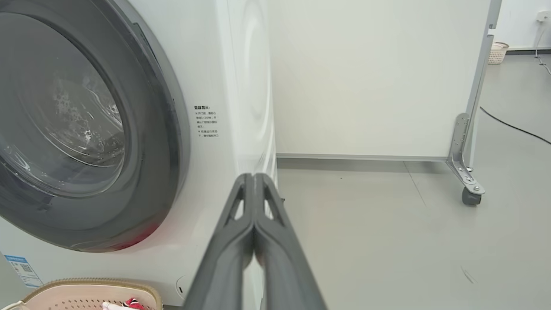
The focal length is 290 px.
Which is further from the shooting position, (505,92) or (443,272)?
(505,92)

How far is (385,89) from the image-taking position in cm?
92.4

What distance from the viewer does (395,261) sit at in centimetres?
72.5

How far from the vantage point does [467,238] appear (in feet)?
2.592

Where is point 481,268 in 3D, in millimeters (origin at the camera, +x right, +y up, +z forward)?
(470, -262, 697)

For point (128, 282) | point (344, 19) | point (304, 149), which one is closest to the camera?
point (128, 282)

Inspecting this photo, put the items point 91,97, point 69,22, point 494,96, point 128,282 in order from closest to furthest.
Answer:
1. point 69,22
2. point 91,97
3. point 128,282
4. point 494,96

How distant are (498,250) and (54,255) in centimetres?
101.6

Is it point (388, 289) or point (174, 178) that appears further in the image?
point (388, 289)

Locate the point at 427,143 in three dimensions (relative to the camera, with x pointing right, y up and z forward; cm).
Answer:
(48.5, 3.5, 100.2)

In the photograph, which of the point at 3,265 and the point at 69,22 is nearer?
the point at 69,22

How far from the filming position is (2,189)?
44.3 centimetres

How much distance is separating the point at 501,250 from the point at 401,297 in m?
0.311

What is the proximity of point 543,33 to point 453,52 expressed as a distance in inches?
102.69

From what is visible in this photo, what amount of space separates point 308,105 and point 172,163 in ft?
2.199

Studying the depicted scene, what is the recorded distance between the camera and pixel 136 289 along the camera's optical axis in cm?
48.7

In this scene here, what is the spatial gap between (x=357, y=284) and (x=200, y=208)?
0.427 meters

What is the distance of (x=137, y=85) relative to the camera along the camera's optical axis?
1.075ft

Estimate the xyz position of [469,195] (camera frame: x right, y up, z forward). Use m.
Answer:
(0.555, -0.119, 0.896)

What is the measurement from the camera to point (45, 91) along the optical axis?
421mm

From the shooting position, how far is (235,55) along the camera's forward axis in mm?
373

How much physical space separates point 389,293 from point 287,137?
573 millimetres

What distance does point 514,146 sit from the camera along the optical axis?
1248 millimetres
